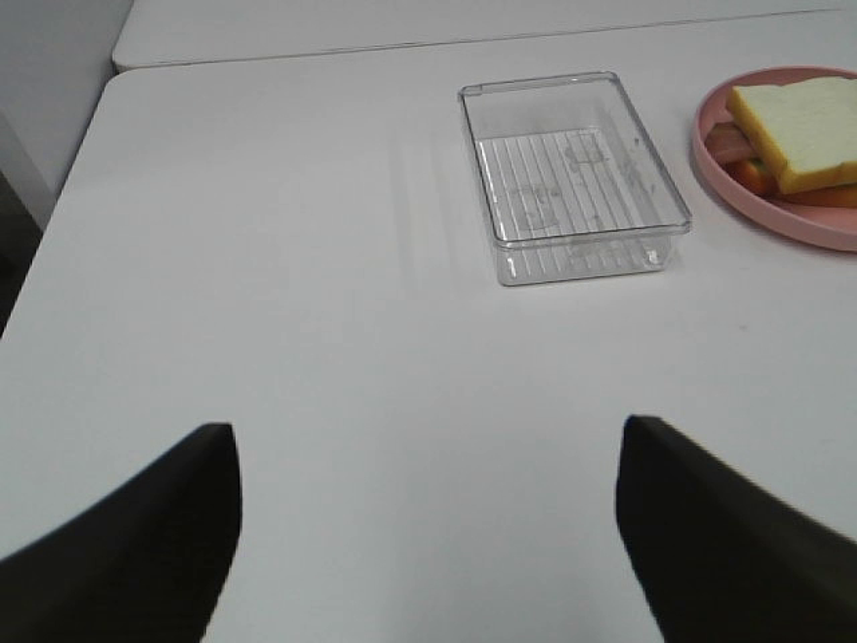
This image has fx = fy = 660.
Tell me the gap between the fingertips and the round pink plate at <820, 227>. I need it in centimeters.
Close to 44.9 centimeters.
